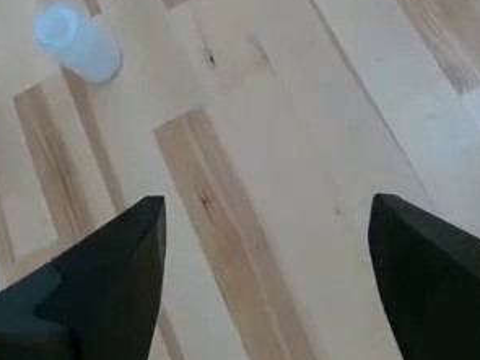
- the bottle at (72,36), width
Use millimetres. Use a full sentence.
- Edge to edge, the bottle at (72,36) spans 32 millimetres.
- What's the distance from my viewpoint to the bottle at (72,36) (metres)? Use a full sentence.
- Relative to the camera, the bottle at (72,36) sits at a depth of 0.314 metres.
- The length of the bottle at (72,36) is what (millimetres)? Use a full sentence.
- Taking its longest dimension, the bottle at (72,36) measures about 63 millimetres.
